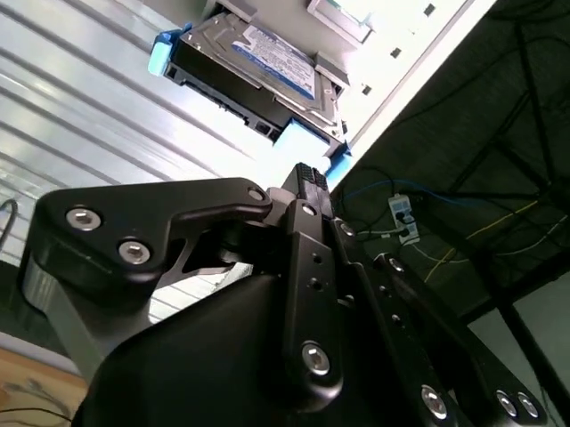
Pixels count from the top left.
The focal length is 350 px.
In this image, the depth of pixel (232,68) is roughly 0.180m.
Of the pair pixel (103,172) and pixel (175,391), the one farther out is pixel (103,172).
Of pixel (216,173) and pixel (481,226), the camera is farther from pixel (481,226).
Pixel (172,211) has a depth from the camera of 0.088m.
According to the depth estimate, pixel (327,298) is 0.083m from the camera.
